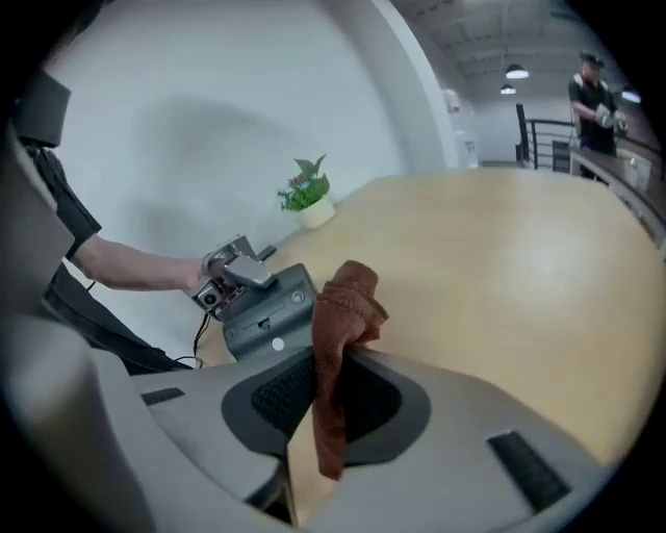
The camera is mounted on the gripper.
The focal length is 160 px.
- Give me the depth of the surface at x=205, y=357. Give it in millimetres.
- It's 245 mm away.
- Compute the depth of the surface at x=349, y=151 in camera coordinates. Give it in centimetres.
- Close to 66.9 cm.
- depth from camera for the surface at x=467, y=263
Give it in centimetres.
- Looks like 17.0 cm.
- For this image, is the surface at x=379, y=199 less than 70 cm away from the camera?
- yes
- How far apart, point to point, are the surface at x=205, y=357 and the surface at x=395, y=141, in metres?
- Somewhere around 1.395 m.
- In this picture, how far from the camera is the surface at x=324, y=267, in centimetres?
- Estimated at 31.2 cm.
